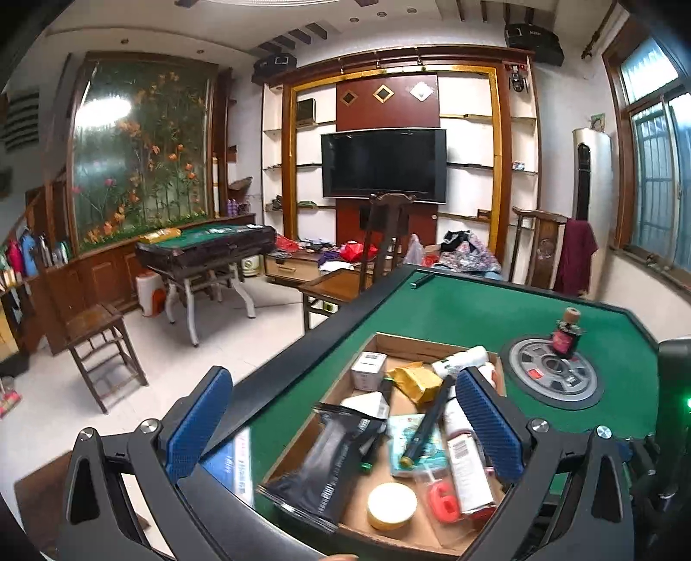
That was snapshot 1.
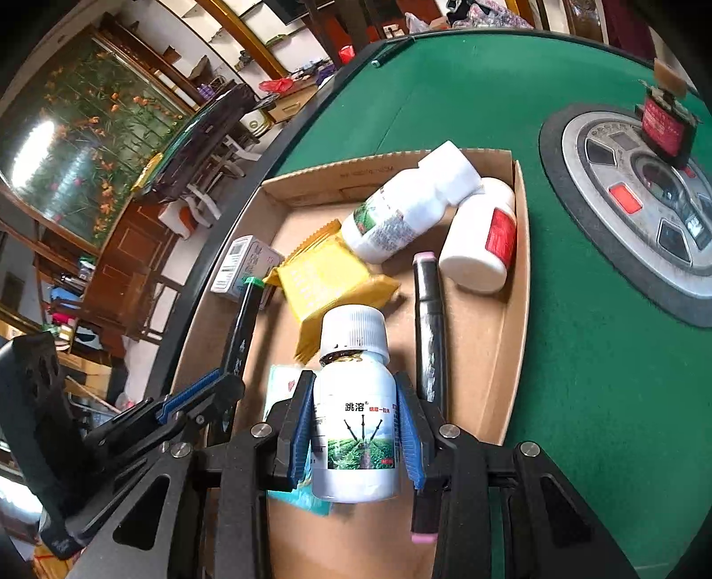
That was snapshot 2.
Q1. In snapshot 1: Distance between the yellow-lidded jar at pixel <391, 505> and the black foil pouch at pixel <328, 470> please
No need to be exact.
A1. About 6 centimeters, straight-line.

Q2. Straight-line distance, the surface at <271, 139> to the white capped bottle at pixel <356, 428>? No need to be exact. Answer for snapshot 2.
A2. The distance is about 268 centimeters.

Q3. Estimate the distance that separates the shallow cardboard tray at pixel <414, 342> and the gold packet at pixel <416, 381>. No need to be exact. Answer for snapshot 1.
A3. 9 centimeters

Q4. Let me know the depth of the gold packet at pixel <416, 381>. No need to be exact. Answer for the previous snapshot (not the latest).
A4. Its depth is about 30 centimeters.

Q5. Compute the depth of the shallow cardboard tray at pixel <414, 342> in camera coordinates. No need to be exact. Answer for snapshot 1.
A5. That's 39 centimeters.

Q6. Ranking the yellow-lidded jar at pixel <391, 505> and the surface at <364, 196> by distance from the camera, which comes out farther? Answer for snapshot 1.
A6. That would be the surface at <364, 196>.

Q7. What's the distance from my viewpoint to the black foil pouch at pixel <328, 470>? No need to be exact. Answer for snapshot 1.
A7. I'd estimate 17 centimeters.

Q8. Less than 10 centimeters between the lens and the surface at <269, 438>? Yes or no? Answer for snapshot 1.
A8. No

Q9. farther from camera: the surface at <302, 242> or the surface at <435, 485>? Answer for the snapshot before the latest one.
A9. It's the surface at <302, 242>.

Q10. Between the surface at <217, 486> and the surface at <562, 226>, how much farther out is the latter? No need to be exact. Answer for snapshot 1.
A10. 83 centimeters behind.

